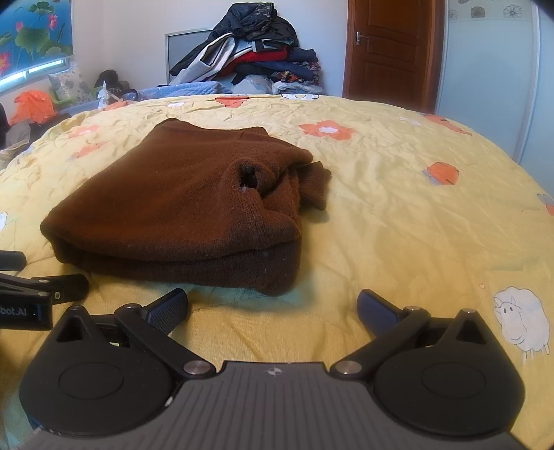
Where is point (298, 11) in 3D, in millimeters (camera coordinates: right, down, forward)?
(210, -1928, 1620)

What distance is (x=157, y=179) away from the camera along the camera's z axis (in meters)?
0.178

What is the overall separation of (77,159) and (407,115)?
716 millimetres

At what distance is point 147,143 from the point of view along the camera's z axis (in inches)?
10.20

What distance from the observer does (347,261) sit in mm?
164

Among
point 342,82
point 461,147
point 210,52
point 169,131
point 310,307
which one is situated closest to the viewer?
point 310,307

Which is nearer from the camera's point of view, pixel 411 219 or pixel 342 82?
pixel 411 219

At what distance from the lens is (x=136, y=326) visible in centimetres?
6.9

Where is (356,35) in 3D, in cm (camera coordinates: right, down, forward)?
(73.4, -174.8, 170.0)

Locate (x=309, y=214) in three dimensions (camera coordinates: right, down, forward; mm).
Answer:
(28, -14, 203)

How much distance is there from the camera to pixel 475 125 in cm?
79.7

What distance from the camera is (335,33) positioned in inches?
67.94

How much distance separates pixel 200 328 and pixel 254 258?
0.156ft

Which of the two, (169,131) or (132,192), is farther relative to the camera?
(169,131)

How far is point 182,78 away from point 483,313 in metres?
2.133

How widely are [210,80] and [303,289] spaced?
1919mm

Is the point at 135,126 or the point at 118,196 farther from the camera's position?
the point at 135,126

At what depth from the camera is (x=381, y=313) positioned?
0.100 m

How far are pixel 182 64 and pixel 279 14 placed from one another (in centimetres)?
96.0

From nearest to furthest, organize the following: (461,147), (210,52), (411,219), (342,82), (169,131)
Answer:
(411,219) < (169,131) < (461,147) < (210,52) < (342,82)

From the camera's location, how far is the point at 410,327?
72 millimetres

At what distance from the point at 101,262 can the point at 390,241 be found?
207 millimetres

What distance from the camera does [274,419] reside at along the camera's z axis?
0.041m
